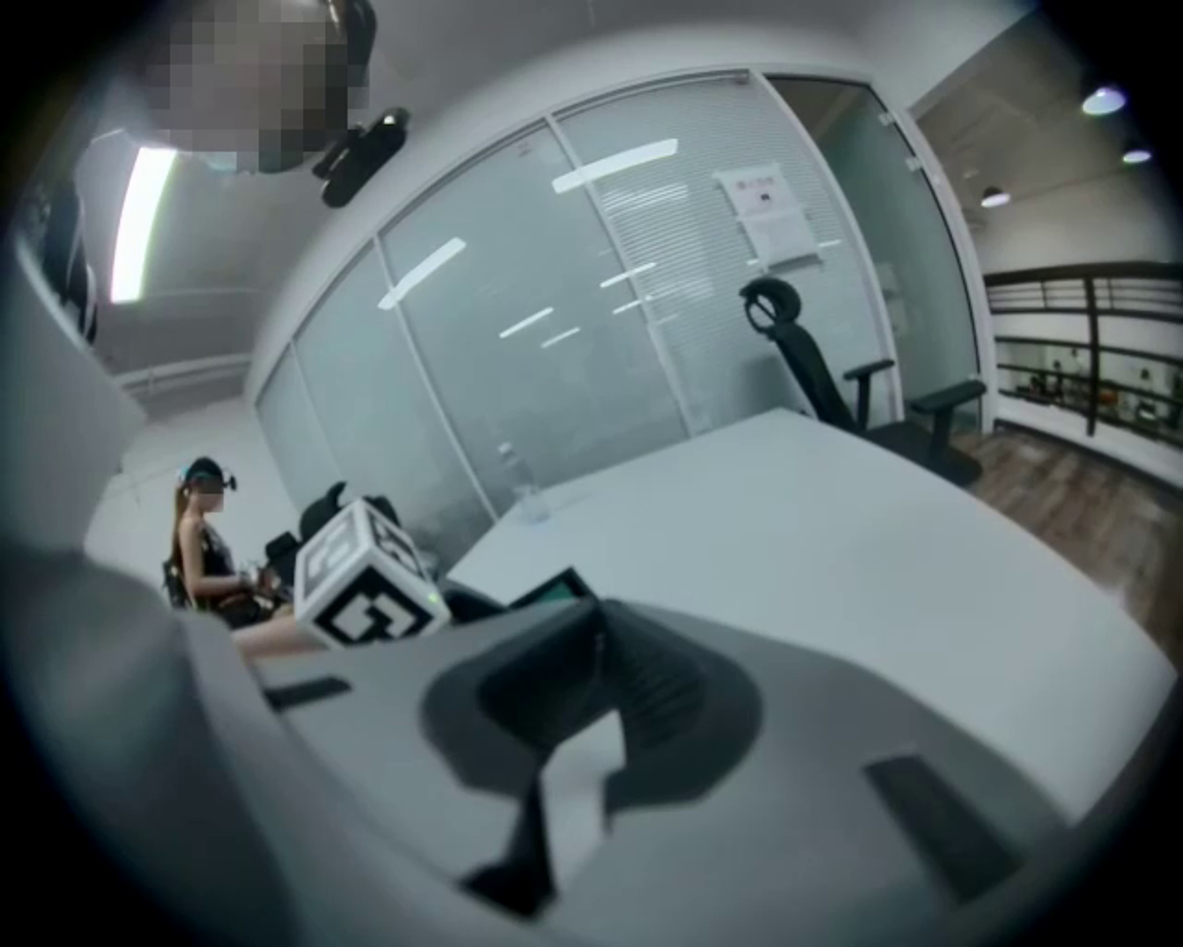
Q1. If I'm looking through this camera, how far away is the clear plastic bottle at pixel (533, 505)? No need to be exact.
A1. Depth: 731 mm.

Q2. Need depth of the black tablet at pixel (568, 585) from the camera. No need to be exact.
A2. Roughly 282 mm from the viewpoint.

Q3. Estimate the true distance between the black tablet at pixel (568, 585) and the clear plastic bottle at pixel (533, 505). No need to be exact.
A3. Looks like 472 mm.

